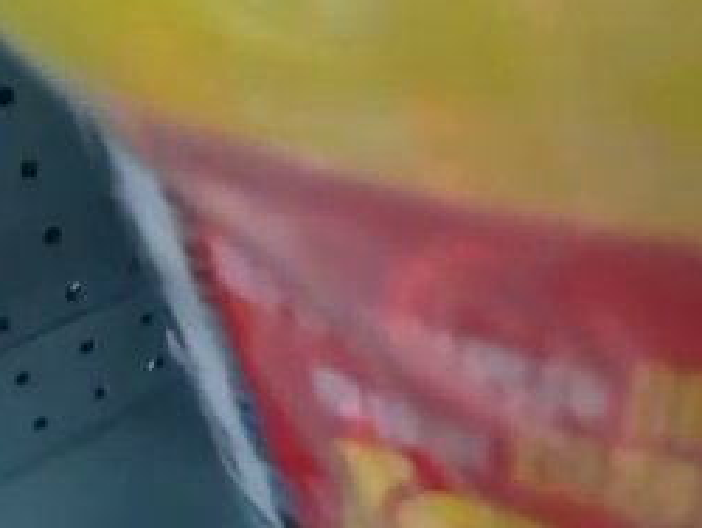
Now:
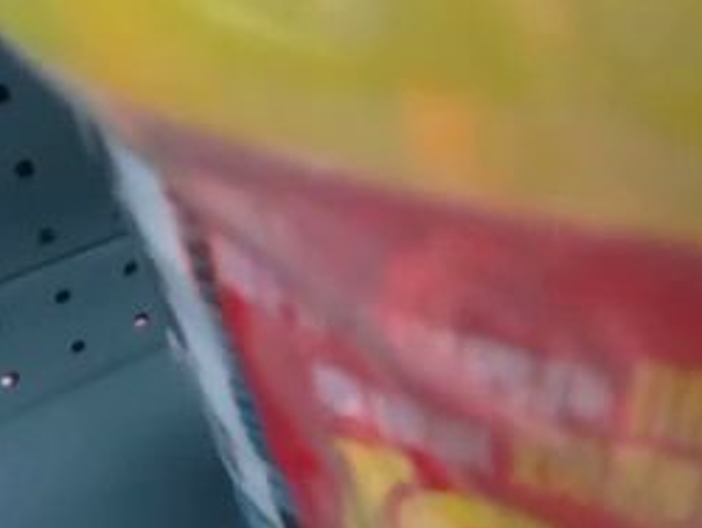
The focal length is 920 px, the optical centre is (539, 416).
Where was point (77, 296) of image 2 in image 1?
[33, 377]
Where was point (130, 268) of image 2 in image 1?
[87, 345]
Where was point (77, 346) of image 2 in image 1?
[40, 422]
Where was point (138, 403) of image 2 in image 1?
[104, 471]
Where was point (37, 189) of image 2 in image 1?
out of view
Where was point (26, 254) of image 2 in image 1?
out of view
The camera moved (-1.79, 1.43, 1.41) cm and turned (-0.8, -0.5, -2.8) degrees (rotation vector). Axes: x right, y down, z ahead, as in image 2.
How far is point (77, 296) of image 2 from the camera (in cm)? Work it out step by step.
Match in image 1: (33, 377)
Lens distortion: small
With the camera's turn undone = (33, 377) rotated by (0.8, 0.5, 2.8) degrees = (46, 340)
Parallax in y = 340 − 296 = 44 px
Pixels from centre = 340 − 416 = -76 px
Depth = (focal length × move down − pixels from centre × move ahead) ÷ parallax = (920 × 1.43 − (-76) × 1.41) ÷ 44 = (1315.6 − (-107.16)) ÷ 44 = 1422.76 ÷ 44 = 32.3 cm
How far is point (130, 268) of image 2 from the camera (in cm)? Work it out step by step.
Match in image 1: (87, 345)
Lens distortion: small
With the camera's turn undone = (87, 345) rotated by (0.8, 0.5, 2.8) degrees = (101, 311)
Parallax in y = 311 − 268 = 43 px
Pixels from centre = 311 − 416 = -105 px
Depth = (focal length × move down − pixels from centre × move ahead) ÷ parallax = (920 × 1.43 − (-105) × 1.41) ÷ 43 = (1315.6 − (-148.05)) ÷ 43 = 1463.65 ÷ 43 = 34.0 cm
